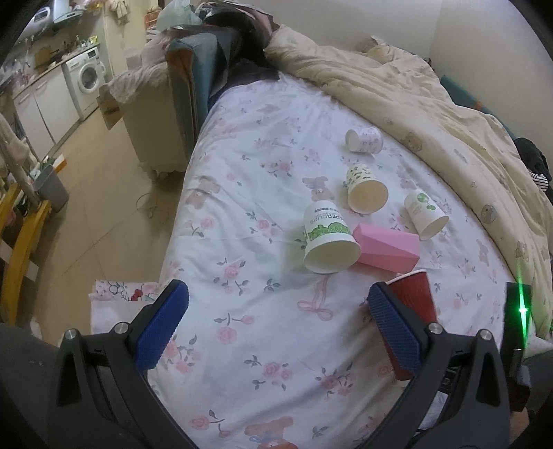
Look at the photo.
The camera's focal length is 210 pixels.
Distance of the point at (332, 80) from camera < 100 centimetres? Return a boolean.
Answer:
True
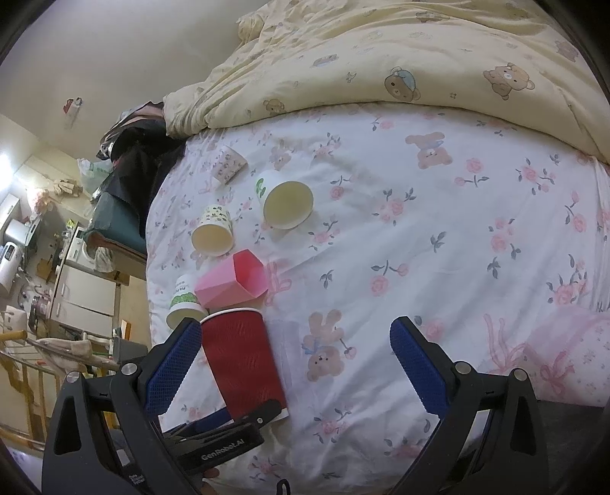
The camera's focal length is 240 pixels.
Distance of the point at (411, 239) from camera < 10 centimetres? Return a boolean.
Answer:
False
